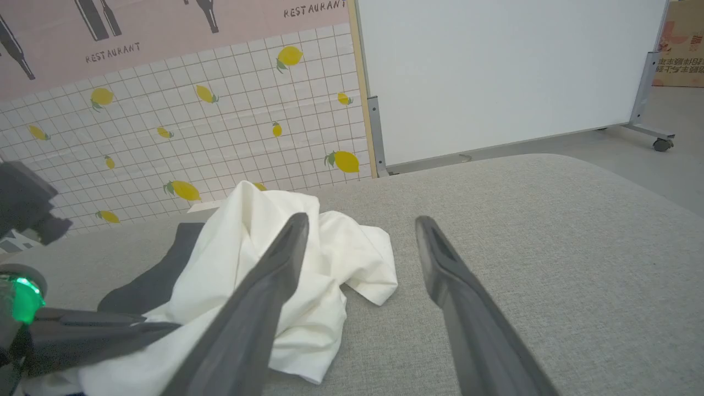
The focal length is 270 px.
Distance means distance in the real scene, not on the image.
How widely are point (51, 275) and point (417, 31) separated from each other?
3.679 ft

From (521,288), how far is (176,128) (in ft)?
3.29

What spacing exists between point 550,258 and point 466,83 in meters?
0.97

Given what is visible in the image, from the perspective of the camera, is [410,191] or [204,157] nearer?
[410,191]

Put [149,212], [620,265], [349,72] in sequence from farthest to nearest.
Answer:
[149,212] > [349,72] > [620,265]

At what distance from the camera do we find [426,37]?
956 millimetres

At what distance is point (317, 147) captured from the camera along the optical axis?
3.041 ft

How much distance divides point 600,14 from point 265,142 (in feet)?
4.34

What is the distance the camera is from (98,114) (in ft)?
2.69

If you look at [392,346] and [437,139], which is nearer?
[392,346]

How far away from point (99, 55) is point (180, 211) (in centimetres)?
54.3

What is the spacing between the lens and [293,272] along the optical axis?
8.8 centimetres

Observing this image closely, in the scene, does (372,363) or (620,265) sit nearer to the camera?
(372,363)

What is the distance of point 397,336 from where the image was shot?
0.21 meters

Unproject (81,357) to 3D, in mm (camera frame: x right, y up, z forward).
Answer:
(-166, -98, 155)

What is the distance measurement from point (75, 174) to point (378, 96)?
3.705 feet

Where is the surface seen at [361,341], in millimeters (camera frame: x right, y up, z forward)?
(7, -112, 208)

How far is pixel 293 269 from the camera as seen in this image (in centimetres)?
8.8

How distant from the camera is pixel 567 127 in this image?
1167 mm

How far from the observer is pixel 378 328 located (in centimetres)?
21.5

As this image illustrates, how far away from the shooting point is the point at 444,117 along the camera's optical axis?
1.10 m

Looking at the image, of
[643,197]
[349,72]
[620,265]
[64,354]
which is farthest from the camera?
[349,72]

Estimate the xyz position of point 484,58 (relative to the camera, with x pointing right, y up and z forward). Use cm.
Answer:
(49.8, 52.6, 100.4)
